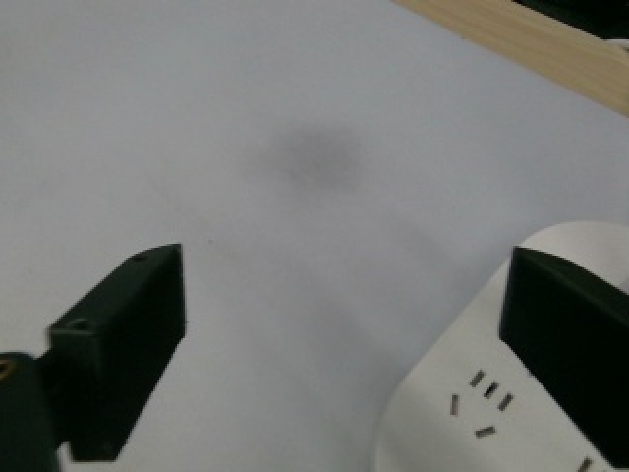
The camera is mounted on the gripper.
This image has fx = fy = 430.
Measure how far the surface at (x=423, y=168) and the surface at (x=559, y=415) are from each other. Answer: 0.15 m.
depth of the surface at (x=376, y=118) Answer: 0.28 m.
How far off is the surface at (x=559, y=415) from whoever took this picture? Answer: 0.16 m.
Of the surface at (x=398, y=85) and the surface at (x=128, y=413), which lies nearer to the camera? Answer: The surface at (x=128, y=413).
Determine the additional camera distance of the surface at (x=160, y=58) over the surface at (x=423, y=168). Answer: 0.07 m.
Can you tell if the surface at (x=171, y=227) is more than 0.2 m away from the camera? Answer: Yes.
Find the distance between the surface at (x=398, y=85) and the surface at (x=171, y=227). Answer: 0.18 m.
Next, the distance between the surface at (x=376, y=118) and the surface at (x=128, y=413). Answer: 0.25 m.
